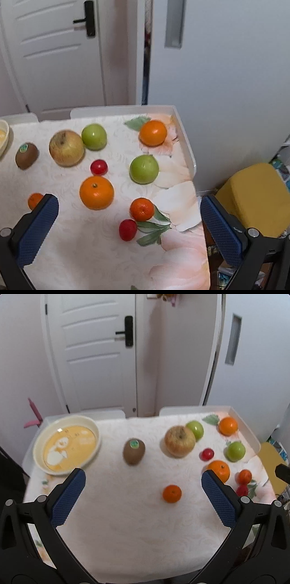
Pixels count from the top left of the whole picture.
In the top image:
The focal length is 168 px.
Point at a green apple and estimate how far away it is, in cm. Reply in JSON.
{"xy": [144, 168], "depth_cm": 27.8}
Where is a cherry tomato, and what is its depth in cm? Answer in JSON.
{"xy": [128, 229], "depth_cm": 22.4}
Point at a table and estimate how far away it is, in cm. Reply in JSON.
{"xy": [84, 268], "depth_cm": 19.9}
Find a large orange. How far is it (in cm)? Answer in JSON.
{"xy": [96, 192], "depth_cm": 24.6}
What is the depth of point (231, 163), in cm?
79.5
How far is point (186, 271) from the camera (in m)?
0.19
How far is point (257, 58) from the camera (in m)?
0.36
